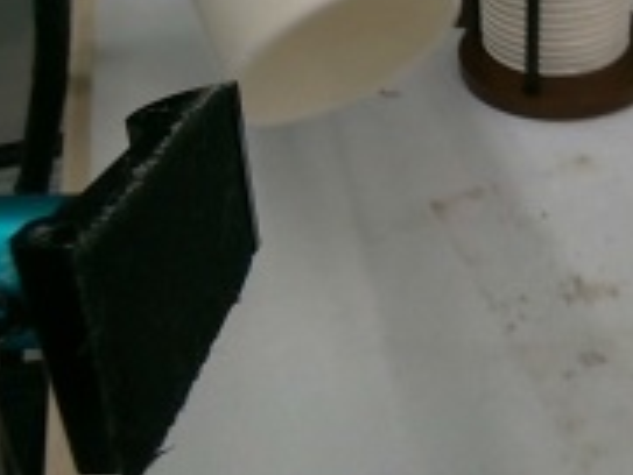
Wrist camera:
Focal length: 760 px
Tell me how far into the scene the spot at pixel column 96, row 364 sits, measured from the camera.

The spot at pixel column 96, row 364 sits about 6.9 centimeters away.

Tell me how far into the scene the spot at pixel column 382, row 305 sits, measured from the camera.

The spot at pixel column 382, row 305 sits about 28.6 centimeters away.

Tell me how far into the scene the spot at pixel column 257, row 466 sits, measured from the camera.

The spot at pixel column 257, row 466 sits about 25.2 centimeters away.

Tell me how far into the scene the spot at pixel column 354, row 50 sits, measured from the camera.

The spot at pixel column 354, row 50 sits about 20.2 centimeters away.

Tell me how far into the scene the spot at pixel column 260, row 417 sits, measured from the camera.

The spot at pixel column 260, row 417 sits about 26.4 centimeters away.

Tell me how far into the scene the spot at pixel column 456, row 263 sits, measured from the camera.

The spot at pixel column 456, row 263 sits about 29.4 centimeters away.

